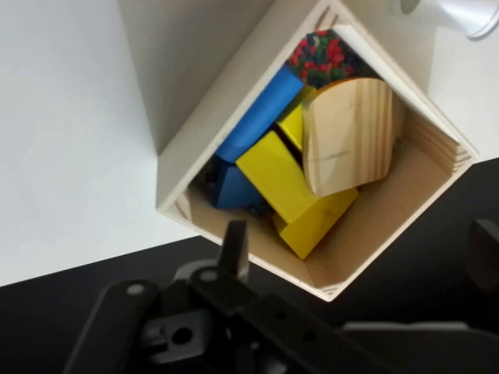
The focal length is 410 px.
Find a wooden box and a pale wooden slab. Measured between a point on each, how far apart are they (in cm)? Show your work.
Wooden box: pixel (435, 154), depth: about 25.2 cm
Pale wooden slab: pixel (349, 109), depth: about 24.5 cm
Gap in the image plane: about 6.0 cm
Depth gap = 25.2 - 24.5 = 0.7 cm
Straight-line distance = sqrt(gap in the image plane^2 + depth gap^2) = sqrt(6.0^2 + 0.7^2) = 6.0 cm
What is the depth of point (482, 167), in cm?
33.5
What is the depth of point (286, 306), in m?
0.095
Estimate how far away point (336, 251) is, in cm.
28.0
